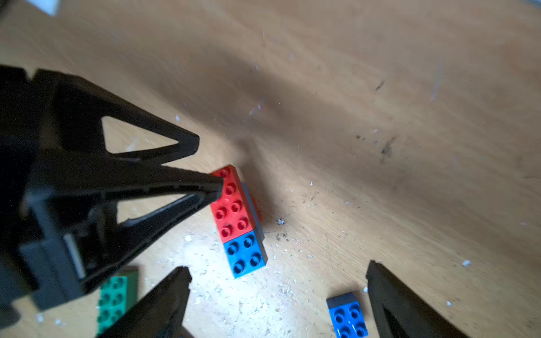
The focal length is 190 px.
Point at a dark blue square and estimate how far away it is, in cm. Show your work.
Location: (346, 317)
Edge pixels: (332, 322), (362, 313)
Span in the image = √((362 − 332)² + (322 − 313)²) = 31 px
Real span ≈ 3.1 cm
Depth = focal length × real span ÷ span in the image = 190 × 3.1 ÷ 31 = 19.0 cm
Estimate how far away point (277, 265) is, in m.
0.22
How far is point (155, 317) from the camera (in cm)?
7.5
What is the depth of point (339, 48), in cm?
24.7
